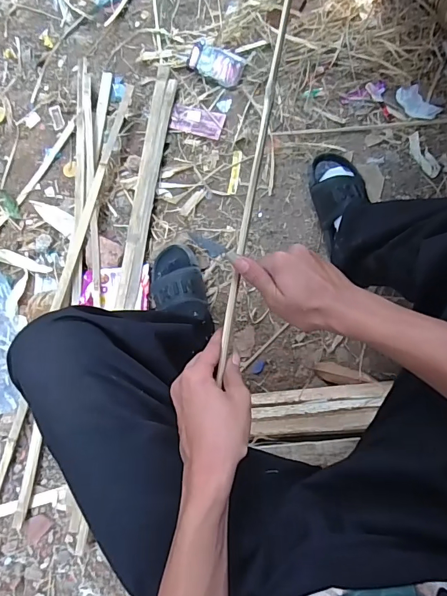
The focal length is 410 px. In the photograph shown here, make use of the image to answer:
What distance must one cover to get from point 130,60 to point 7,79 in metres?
0.295

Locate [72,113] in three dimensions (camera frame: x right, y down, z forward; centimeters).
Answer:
(-33.7, -41.1, 92.4)

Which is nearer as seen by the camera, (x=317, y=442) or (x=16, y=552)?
(x=317, y=442)

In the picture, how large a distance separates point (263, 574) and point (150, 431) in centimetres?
15.9

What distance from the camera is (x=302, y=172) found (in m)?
0.852

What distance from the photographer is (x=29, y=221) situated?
91.9 centimetres

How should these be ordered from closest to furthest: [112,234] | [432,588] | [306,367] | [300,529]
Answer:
[432,588] → [300,529] → [306,367] → [112,234]

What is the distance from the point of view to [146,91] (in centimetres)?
91.0

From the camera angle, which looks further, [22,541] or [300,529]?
[22,541]

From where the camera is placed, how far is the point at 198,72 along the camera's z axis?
2.917ft

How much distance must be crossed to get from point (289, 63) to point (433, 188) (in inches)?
15.35

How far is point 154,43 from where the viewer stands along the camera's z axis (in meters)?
0.912

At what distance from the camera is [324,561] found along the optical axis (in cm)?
35.2

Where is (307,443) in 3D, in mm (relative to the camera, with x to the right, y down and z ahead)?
(102, 177, 505)

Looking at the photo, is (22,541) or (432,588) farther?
(22,541)

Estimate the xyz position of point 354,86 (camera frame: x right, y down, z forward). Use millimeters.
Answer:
(267, -431, 845)

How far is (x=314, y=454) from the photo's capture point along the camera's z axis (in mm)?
493

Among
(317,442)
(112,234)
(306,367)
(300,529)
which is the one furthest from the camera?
(112,234)

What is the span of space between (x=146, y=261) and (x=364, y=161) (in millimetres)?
486

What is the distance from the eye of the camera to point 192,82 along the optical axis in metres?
0.893

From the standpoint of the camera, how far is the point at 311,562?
35.5 centimetres

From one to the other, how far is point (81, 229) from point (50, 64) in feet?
1.327

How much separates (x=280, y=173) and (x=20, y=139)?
592 mm
